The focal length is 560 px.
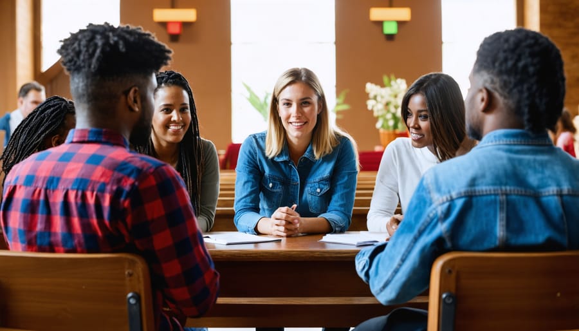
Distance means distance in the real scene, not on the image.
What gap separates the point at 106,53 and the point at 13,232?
0.40 metres

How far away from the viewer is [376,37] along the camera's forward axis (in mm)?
7500

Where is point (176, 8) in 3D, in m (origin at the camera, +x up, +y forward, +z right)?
(2.10, 7.51, -1.51)

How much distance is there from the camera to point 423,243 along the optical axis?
1024mm

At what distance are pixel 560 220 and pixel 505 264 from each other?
0.61 feet

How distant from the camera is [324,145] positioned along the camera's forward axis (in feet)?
7.45

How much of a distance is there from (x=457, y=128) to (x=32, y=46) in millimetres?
7126

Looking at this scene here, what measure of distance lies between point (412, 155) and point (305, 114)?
0.46m

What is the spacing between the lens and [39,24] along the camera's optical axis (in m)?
7.75

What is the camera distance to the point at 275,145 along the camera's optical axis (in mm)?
2266

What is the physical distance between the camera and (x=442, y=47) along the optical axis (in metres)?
7.61

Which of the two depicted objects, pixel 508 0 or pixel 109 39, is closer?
pixel 109 39

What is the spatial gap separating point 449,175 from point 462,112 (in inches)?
47.0

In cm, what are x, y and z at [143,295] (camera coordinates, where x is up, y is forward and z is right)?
(-22, 96, -25)

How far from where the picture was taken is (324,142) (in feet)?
7.48

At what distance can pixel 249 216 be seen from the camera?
205cm

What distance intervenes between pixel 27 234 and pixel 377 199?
1.42 meters

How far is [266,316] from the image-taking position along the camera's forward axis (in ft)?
5.77

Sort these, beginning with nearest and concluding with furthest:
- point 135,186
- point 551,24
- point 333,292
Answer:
1. point 135,186
2. point 333,292
3. point 551,24

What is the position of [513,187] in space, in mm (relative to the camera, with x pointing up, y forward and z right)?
(-38, 1004, 399)

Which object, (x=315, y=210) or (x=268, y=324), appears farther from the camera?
(x=315, y=210)

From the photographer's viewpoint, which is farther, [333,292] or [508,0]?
[508,0]

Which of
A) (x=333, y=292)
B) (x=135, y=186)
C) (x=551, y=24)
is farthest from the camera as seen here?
(x=551, y=24)
